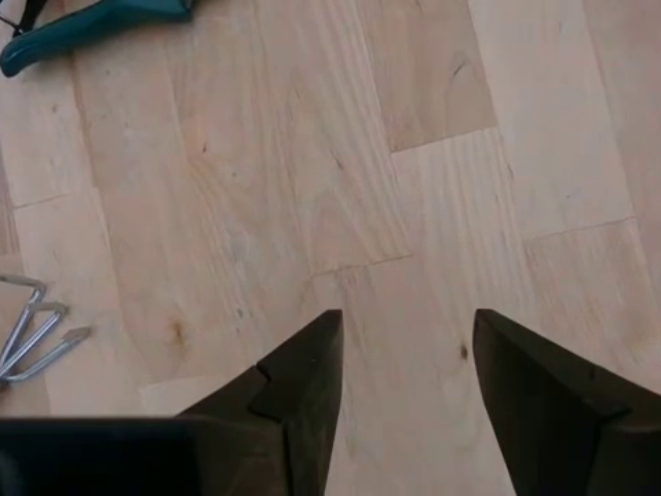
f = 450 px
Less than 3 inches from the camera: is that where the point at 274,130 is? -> nope
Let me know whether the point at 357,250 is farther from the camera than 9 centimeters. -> yep
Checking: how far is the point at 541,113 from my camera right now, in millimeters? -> Around 186 millimeters.
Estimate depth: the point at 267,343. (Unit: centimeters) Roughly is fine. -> The depth is 21 centimeters.
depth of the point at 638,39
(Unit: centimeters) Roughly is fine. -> Somewhere near 18 centimeters.
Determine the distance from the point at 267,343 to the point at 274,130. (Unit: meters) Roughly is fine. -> I get 0.10 meters.
